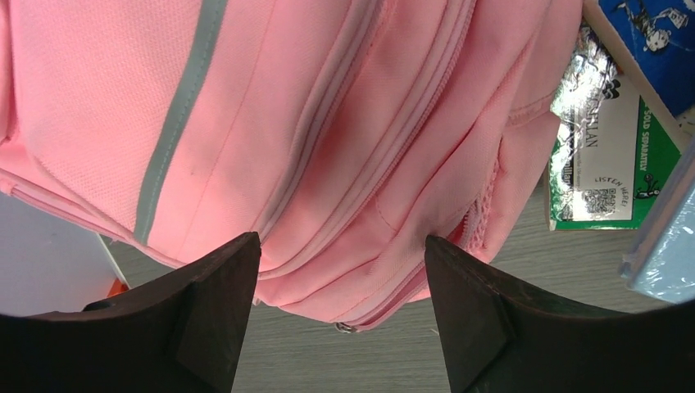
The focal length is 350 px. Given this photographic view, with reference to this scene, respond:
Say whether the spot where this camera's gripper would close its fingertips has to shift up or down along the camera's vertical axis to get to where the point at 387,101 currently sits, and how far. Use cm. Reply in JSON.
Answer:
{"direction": "up", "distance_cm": 5.3}

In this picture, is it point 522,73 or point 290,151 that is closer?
point 522,73

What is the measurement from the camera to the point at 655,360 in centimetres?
4.3

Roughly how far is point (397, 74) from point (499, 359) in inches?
3.58

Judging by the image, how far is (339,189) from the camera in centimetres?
14.6

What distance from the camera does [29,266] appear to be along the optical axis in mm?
369

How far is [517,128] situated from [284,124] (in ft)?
0.291

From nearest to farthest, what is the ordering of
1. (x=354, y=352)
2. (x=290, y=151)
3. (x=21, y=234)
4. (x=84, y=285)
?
(x=290, y=151), (x=354, y=352), (x=21, y=234), (x=84, y=285)

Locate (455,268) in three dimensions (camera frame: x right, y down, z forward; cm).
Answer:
(3.3, 2.2, 10.8)

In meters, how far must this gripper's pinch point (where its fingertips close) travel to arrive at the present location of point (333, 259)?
0.021

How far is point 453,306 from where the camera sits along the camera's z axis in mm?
111

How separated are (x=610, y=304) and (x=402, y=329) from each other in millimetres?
140

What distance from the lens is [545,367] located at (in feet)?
0.200

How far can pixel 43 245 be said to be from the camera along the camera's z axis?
383 millimetres

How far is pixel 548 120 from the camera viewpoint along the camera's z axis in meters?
0.139

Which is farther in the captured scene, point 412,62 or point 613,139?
point 613,139

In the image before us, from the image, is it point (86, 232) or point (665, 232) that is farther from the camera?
point (86, 232)

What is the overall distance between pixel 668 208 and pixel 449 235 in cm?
6.8

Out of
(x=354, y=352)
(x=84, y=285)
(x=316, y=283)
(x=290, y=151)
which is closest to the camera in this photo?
(x=290, y=151)

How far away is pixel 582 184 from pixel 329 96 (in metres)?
0.126

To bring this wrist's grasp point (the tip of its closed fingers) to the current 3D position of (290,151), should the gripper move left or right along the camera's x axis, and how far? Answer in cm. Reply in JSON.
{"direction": "left", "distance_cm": 1.9}

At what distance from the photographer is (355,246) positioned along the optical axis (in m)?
0.160

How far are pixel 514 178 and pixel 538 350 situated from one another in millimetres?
90

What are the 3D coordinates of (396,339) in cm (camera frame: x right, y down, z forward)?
(3.9, 11.4, 28.4)

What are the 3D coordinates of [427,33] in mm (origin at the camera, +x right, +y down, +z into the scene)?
(26, -53, 114)

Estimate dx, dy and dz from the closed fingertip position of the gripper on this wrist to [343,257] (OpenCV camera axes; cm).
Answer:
(0.2, 0.9, 1.5)

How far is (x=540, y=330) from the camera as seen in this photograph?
0.062 meters
